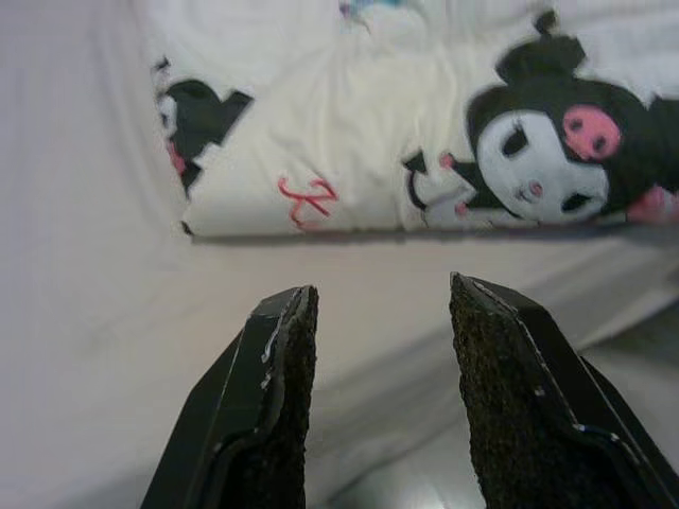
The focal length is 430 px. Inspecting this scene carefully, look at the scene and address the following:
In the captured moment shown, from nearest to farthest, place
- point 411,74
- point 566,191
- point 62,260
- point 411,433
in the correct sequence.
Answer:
1. point 566,191
2. point 411,74
3. point 62,260
4. point 411,433

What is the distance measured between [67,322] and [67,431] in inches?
3.86

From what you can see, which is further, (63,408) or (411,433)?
(411,433)

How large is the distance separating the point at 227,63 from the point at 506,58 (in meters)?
0.300

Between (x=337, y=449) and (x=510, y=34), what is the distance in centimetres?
43.7

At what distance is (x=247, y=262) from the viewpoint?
404 mm

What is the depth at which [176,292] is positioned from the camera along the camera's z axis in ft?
1.314

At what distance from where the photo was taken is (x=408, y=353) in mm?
365

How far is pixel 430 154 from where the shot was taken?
331 mm

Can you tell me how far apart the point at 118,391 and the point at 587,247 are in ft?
1.367

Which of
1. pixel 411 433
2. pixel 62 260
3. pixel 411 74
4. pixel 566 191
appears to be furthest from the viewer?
pixel 411 433

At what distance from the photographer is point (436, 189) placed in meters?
0.335

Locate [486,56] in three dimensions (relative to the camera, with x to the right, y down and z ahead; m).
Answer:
(0.123, -0.168, 0.361)

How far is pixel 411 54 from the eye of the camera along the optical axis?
38.2 cm

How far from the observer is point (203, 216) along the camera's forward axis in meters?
0.391

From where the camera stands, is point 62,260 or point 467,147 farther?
point 62,260

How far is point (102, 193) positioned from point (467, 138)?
38.7 cm

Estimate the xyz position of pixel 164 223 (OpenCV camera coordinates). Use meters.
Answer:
(-0.179, -0.033, 0.442)

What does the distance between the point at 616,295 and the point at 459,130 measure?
0.254 m

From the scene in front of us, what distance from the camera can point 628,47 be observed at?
1.054ft

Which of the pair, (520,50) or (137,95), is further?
(137,95)

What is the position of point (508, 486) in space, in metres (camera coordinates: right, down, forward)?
(0.028, 0.039, 0.072)

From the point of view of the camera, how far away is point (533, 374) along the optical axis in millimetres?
66
